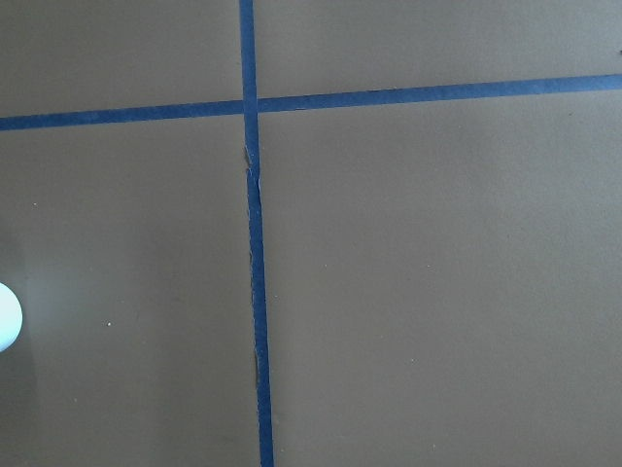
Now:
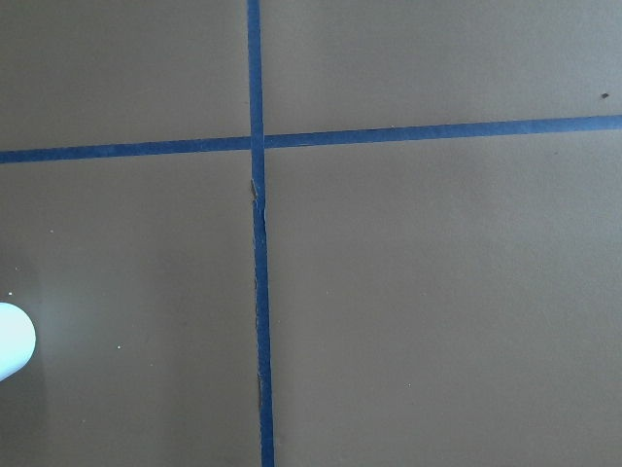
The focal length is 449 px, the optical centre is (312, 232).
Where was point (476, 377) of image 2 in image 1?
[482, 352]
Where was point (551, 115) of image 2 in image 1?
[565, 73]
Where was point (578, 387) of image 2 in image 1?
[589, 362]
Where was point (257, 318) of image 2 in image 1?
[252, 293]
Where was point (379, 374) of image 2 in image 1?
[381, 349]
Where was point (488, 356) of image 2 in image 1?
[495, 330]
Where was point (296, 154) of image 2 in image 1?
[292, 118]
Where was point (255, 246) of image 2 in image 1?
[249, 217]
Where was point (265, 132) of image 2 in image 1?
[259, 95]
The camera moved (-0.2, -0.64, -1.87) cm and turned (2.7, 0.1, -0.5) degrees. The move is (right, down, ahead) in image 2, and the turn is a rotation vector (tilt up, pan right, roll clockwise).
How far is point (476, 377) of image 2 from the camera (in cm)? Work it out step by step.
Match in image 1: (482, 352)
Lens distortion: small
Corrected for the turn = (482, 352) rotated by (-2.7, -0.1, 0.5) degrees = (482, 376)
Disparity in x = 482 - 476 = 6 px, too small to triangulate
Depth by eye ~ 33.7 cm
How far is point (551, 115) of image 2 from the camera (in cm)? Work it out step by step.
Match in image 1: (565, 73)
Lens distortion: small
Corrected for the turn = (565, 73) rotated by (-2.7, -0.1, 0.5) degrees = (561, 99)
Disparity in y = 99 - 115 = -16 px
Pixels from centre = 99 - 232 = -133 px
Depth = (focal length * move down - pixels from centre * move ahead) / disparity = (449 * (-0.64) - (-133) * (-1.87)) / (-16) = (-287.36 - 248.71) / (-16) = -536.07 / (-16) = 33.5 cm
